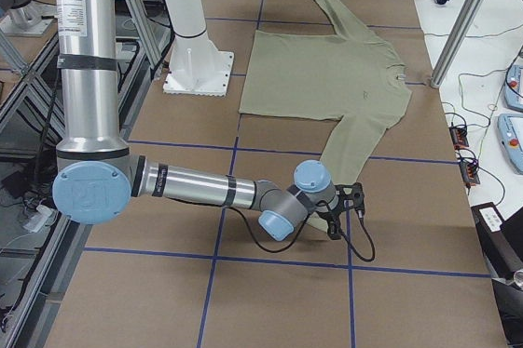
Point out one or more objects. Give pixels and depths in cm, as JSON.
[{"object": "orange black connector block", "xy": [460, 138], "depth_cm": 137.5}, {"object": "white power strip", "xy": [35, 224], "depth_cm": 184.5}]
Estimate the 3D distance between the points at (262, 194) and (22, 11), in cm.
163.5
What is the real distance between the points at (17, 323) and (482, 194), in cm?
209.0
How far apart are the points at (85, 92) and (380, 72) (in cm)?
123.2
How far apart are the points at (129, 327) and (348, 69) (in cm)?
124.8
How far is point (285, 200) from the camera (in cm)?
76.7
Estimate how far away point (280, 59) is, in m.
1.55
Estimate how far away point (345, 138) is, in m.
1.28
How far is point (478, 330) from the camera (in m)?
0.91
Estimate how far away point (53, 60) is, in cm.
56.6
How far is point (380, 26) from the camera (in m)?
1.70
